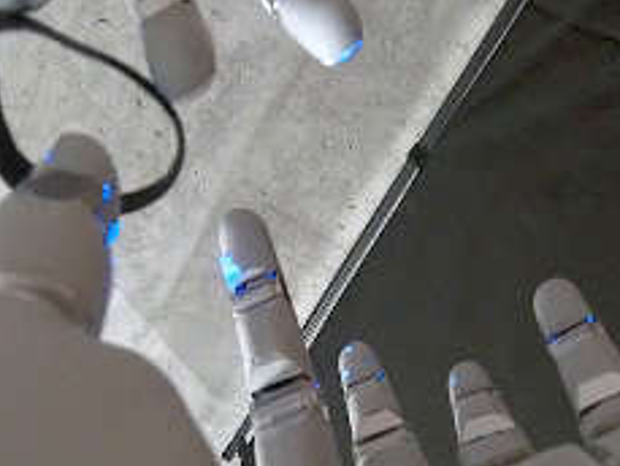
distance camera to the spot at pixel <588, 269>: 60.1 centimetres.
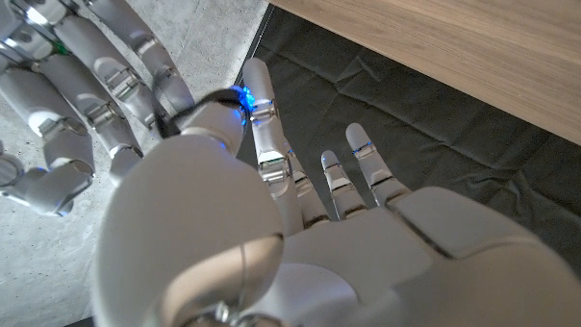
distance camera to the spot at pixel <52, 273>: 77.1 centimetres.
